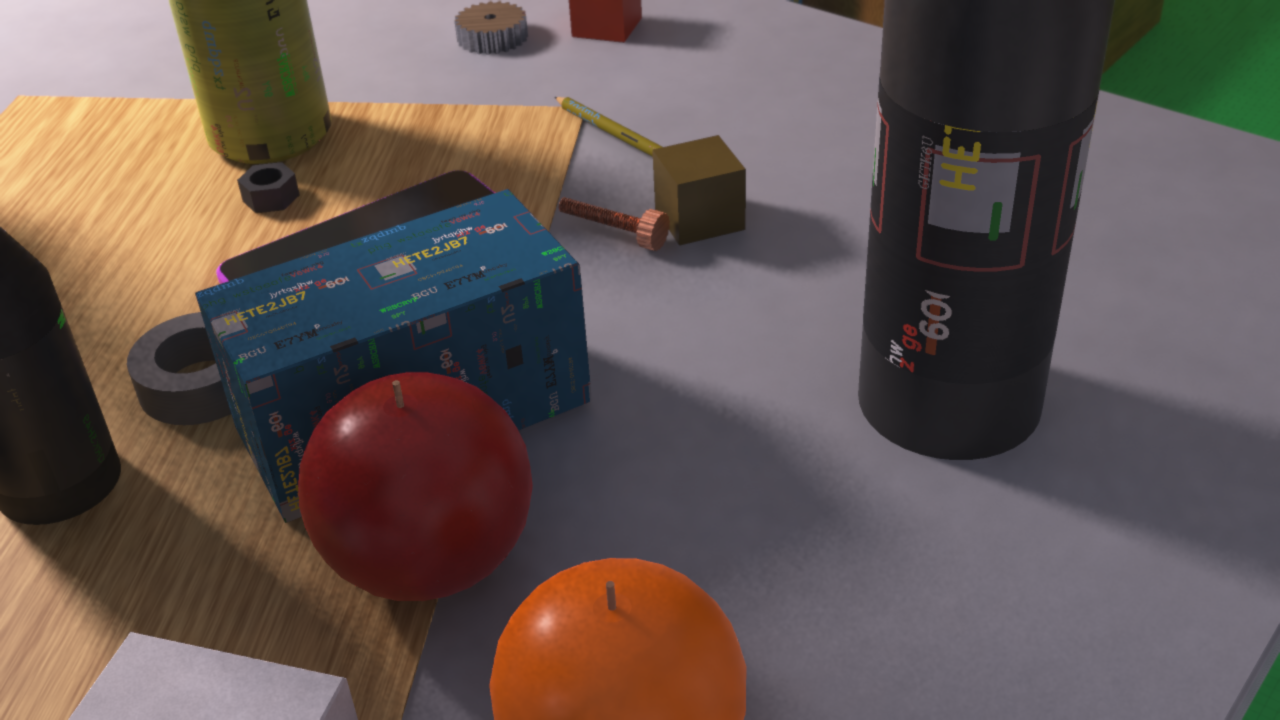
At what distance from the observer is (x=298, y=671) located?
0.43 m

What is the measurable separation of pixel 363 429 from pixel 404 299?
0.08 metres

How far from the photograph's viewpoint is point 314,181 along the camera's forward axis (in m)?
0.75

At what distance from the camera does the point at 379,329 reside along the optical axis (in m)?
0.53

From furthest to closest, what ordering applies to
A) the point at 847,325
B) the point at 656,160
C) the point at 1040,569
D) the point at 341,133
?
the point at 341,133 → the point at 656,160 → the point at 847,325 → the point at 1040,569

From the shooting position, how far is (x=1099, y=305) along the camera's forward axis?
643 mm

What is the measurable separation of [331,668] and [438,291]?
14.6cm

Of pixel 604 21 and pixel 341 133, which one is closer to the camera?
pixel 341 133

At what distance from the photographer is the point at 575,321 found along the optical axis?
574 millimetres

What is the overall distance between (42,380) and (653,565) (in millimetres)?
247

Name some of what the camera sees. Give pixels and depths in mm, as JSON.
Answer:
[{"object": "cube", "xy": [700, 189], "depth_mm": 678}]

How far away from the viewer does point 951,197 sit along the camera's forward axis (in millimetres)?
494

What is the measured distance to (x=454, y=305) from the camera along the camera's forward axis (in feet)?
1.77

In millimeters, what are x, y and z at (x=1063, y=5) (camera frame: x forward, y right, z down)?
(451, 134, -112)

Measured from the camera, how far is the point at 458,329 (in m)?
0.55

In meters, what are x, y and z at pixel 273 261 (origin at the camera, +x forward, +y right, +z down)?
(0.682, -0.176, -0.047)

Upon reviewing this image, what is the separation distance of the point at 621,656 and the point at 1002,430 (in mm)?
221

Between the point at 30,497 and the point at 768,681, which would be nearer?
the point at 768,681
